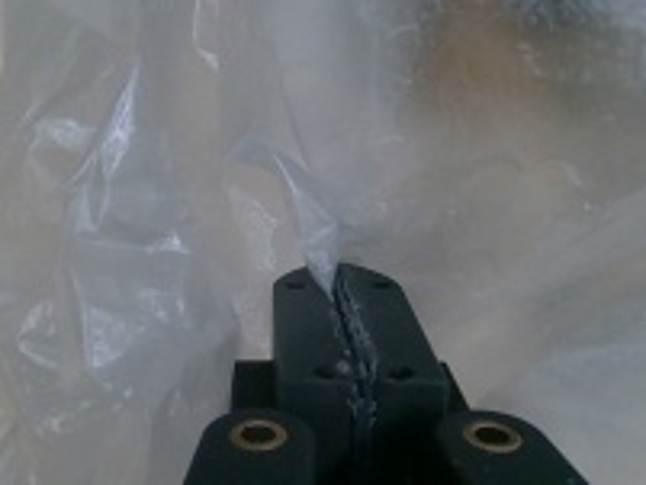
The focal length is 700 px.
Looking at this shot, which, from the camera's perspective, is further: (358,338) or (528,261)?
(528,261)

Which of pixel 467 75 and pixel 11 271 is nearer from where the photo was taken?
pixel 11 271

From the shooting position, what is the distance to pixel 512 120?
0.19m

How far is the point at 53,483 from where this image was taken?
15.1 cm

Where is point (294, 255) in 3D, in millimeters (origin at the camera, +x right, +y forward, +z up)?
(-7, 164, -3)

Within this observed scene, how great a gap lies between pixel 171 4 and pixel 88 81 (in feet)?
0.10

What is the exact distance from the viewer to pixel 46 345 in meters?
0.16

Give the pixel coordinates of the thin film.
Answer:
(120,293)

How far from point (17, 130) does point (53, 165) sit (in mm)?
14

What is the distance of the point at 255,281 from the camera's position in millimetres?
166

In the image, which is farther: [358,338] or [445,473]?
[358,338]

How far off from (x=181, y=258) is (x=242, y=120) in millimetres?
37

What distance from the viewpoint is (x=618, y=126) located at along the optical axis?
7.48 inches

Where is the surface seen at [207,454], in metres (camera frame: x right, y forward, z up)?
(-0.012, 0.070, -0.022)

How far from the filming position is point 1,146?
0.17m

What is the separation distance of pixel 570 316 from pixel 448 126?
0.06m

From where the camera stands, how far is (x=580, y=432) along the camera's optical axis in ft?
0.56

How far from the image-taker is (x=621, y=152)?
0.618 ft
